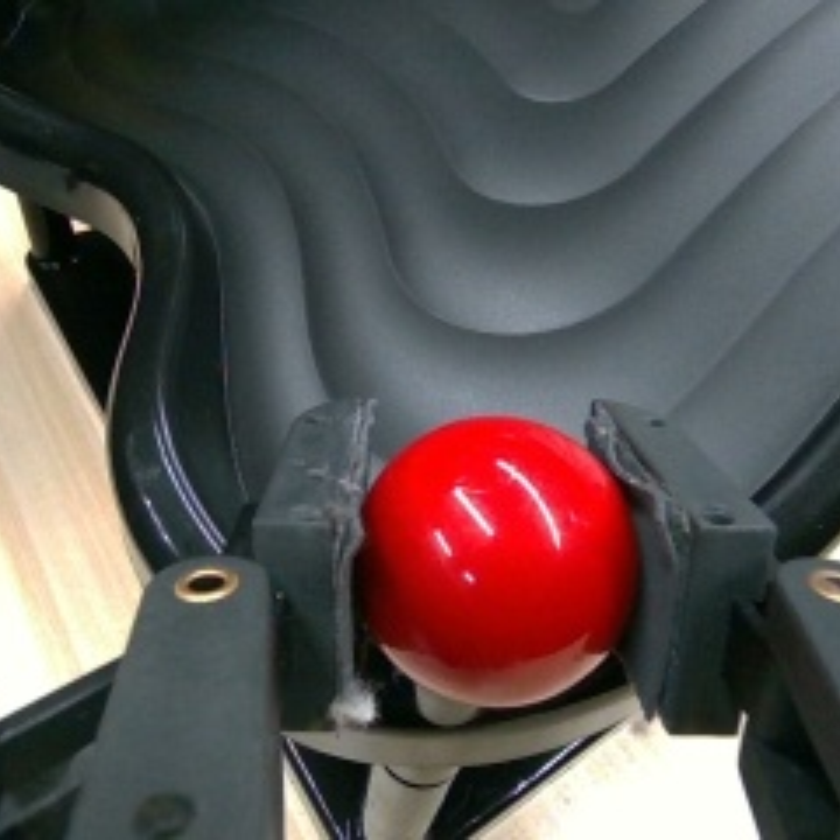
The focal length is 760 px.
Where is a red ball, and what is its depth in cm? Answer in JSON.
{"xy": [498, 568], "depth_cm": 8.0}
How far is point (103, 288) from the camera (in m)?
0.303
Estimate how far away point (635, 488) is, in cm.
8.8
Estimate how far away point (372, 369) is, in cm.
16.7
